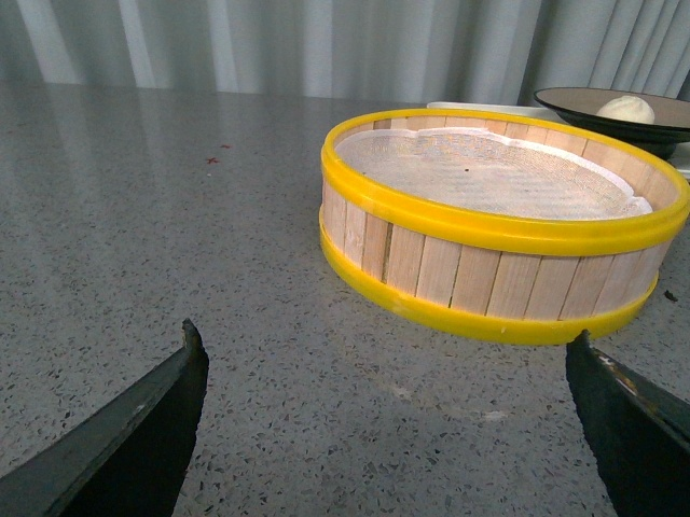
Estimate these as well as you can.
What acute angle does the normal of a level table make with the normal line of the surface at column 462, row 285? 89°
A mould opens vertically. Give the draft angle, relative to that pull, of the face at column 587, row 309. 1°
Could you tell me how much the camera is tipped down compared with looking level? 31°
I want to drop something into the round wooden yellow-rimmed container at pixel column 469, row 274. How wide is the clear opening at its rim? 213 mm
